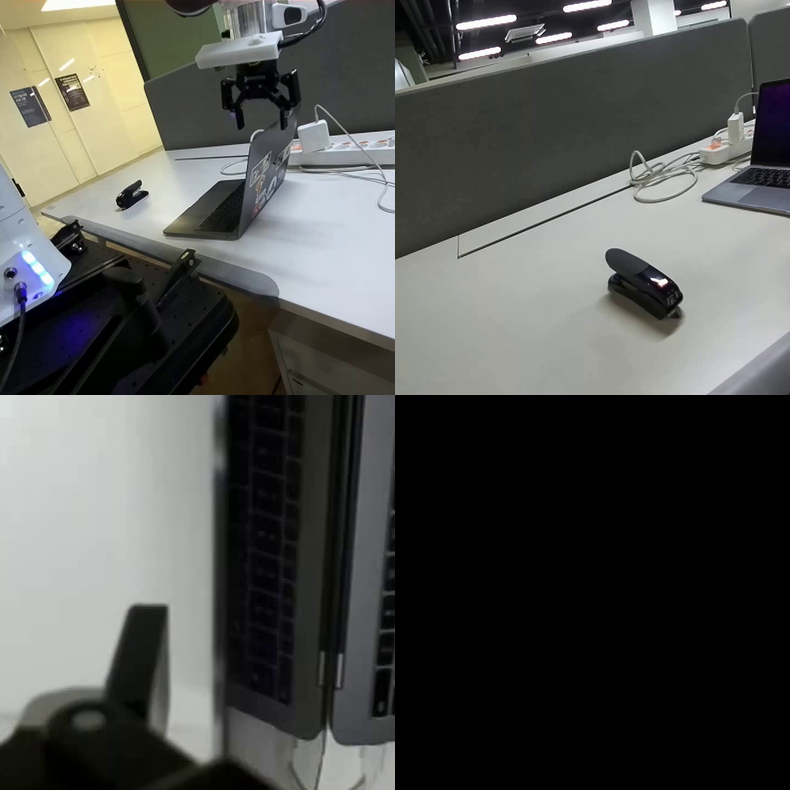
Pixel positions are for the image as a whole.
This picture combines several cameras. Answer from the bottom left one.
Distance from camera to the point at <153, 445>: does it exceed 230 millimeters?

yes

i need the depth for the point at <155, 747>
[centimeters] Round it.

roughly 11 centimeters

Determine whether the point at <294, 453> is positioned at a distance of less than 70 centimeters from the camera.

yes

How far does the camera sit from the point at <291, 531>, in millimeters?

roughly 359 millimeters

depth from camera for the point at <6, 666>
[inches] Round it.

roughly 15 inches

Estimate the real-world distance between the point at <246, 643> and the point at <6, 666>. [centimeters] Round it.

roughly 10 centimeters

